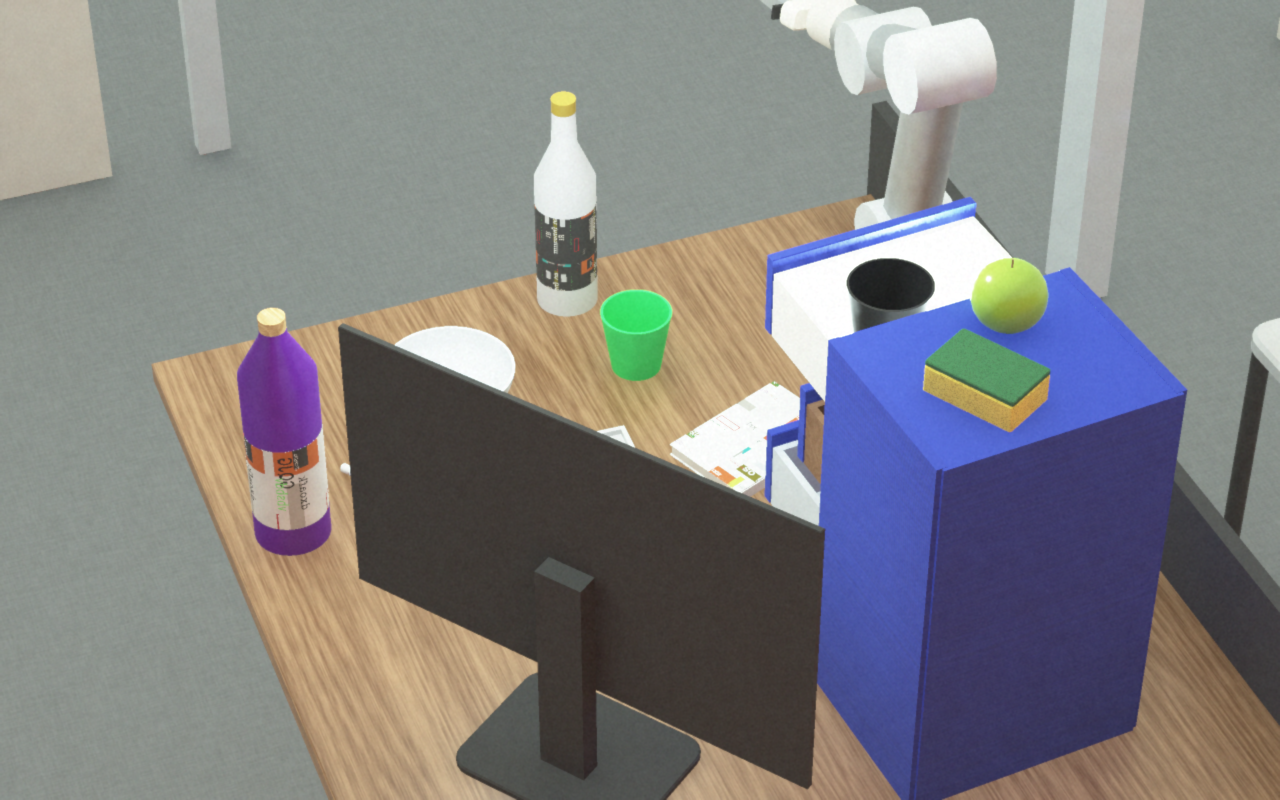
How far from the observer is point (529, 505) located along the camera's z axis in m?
2.923

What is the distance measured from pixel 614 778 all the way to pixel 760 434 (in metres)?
0.570

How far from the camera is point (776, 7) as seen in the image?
376.1cm

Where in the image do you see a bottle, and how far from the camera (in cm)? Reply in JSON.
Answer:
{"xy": [565, 218], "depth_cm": 360.1}

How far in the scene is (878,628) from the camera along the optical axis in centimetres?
300.3

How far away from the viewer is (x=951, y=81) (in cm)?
334.2

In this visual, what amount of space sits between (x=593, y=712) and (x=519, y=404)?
0.378 m

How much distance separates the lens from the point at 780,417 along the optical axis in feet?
11.557

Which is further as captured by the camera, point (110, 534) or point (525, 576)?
point (110, 534)

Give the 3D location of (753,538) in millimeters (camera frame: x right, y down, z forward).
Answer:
(106, 129, 2761)

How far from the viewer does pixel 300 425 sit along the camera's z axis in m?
3.248

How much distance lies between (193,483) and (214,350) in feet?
3.261

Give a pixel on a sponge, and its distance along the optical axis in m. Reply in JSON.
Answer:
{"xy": [986, 380], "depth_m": 2.808}

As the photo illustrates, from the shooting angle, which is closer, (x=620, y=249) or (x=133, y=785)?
(x=133, y=785)

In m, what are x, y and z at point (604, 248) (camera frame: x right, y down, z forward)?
(-0.061, -0.260, 5.073)

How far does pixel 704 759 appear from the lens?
311.9 centimetres

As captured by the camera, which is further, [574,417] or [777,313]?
[574,417]

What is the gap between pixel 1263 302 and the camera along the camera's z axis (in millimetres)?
4956

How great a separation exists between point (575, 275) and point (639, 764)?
0.778m
